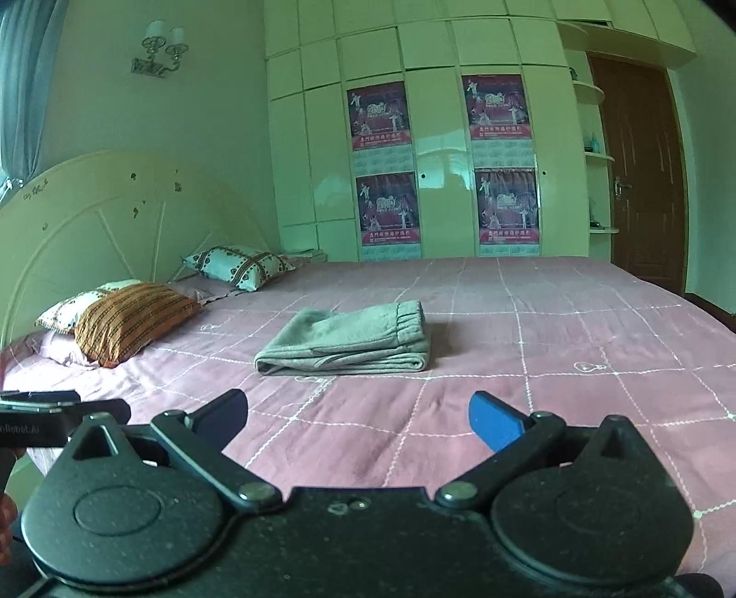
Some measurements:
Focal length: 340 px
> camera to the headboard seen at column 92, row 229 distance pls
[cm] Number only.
99.3
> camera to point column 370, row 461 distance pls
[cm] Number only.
33.7
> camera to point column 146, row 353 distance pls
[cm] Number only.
74.0
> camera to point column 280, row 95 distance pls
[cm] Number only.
204.7
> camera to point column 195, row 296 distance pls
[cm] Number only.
112.2
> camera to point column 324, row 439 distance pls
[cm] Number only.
38.3
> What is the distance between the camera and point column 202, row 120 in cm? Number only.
153.6
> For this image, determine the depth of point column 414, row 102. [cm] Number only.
185.5
